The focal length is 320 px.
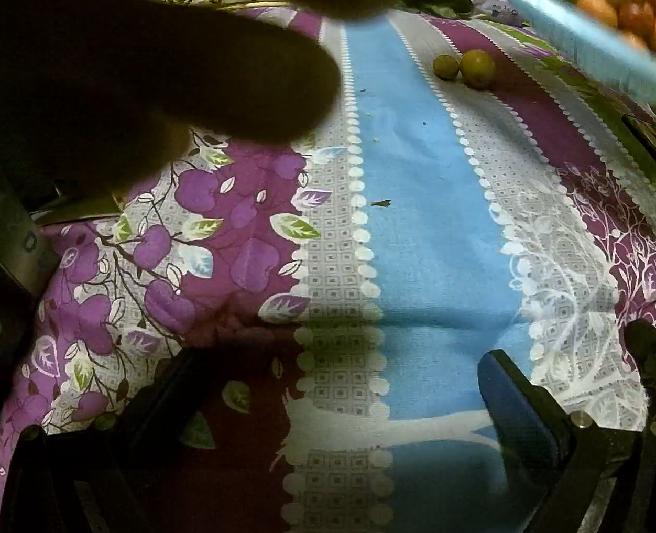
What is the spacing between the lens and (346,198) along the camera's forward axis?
0.14 meters

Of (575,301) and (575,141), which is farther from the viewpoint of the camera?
(575,141)

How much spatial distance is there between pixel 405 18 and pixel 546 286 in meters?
0.44

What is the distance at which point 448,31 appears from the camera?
310mm

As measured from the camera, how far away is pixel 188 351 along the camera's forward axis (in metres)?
0.09

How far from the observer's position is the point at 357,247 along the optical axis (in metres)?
0.12

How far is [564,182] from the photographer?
14.5 centimetres

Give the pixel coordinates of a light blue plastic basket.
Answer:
(603, 22)

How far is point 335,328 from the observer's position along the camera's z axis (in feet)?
0.34

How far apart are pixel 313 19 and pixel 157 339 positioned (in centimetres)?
45.1

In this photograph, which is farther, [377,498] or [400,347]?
[400,347]

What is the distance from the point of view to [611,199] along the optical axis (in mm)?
137

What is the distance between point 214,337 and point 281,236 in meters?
0.05

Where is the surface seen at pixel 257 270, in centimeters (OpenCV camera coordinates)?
(-2.6, 0.1, 11.7)

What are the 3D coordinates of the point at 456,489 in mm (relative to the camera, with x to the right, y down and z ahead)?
(35, 64, 70)

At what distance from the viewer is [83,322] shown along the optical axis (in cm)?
10.4

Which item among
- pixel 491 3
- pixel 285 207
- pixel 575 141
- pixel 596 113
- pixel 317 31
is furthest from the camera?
pixel 491 3

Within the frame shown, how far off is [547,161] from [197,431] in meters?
0.22
